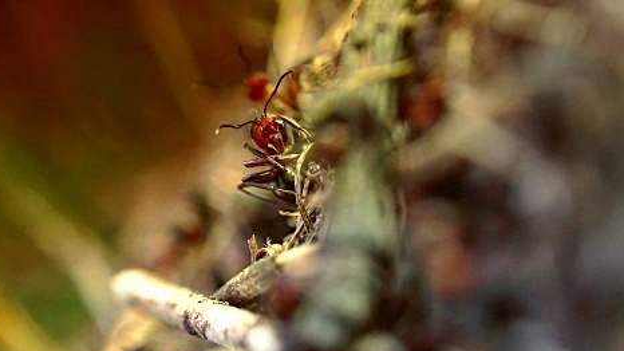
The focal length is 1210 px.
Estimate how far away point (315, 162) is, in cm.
7.6
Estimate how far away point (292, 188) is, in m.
0.075
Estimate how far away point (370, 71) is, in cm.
8.2
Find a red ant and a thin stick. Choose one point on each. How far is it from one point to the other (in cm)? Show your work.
Red ant: pixel (271, 153), depth ≈ 7.6 cm
Thin stick: pixel (200, 315), depth ≈ 7.6 cm
Difference in the image plane ≈ 1.1 cm
Depth difference = 7.6 - 7.6 = 0.0 cm
Total distance = sqrt(difference in the image plane^2 + depth difference^2) = sqrt(1.1^2 + 0.0^2) = 1.1 cm
